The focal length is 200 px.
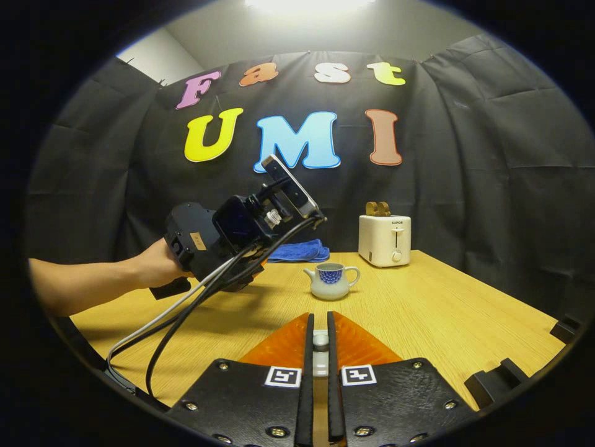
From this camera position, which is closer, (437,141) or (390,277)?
(390,277)

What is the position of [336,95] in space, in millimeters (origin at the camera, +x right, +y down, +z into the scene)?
(163, -696, 739)

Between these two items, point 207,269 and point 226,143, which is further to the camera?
point 226,143

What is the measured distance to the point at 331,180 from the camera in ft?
2.496

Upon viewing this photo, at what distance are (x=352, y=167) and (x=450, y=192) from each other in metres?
0.431

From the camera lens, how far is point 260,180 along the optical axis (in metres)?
0.788

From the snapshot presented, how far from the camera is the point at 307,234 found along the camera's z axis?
795mm

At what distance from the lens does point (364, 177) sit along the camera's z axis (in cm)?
74.8

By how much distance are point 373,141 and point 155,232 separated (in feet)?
3.678

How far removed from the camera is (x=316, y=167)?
76.2 cm

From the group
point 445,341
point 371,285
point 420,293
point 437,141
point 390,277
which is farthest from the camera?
point 437,141

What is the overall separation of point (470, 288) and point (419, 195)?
1.814ft

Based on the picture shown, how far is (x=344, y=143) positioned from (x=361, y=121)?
0.160m

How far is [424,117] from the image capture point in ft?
2.197

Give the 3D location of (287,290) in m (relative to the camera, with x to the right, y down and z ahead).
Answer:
(-0.026, 0.170, 0.421)

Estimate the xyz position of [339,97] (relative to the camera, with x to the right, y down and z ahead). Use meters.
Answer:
(0.177, -0.681, 0.738)

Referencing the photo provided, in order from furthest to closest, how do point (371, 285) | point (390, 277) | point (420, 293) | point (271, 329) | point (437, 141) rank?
point (437, 141), point (390, 277), point (371, 285), point (420, 293), point (271, 329)

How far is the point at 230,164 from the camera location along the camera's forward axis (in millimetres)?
794

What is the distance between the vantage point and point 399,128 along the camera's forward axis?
28.17 inches

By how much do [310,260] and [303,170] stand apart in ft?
1.315

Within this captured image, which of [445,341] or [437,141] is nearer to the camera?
[445,341]

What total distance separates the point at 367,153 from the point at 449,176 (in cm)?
37.2

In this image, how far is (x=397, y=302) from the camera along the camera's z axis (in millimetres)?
308
